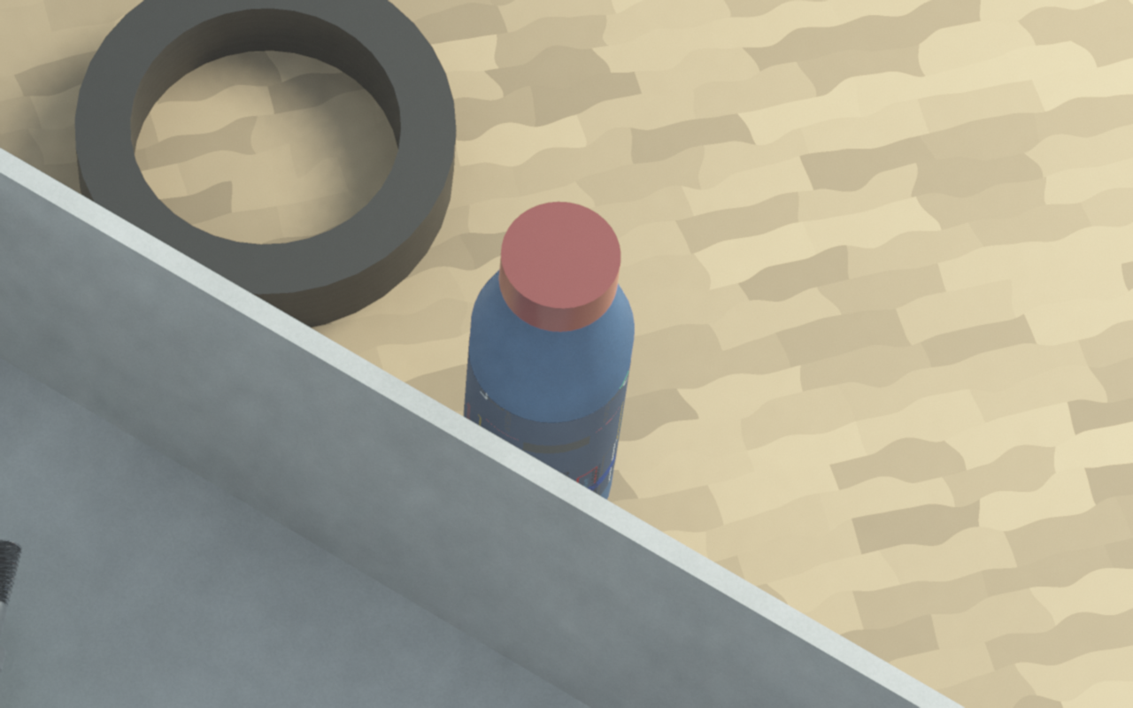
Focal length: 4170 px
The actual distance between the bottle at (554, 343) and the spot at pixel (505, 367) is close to 1.8 cm.
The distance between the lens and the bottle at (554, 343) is 105.0 cm.
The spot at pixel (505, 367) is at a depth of 106.2 cm.
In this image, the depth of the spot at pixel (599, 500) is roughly 102.2 cm.
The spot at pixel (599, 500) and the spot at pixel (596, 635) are 6.9 cm apart.
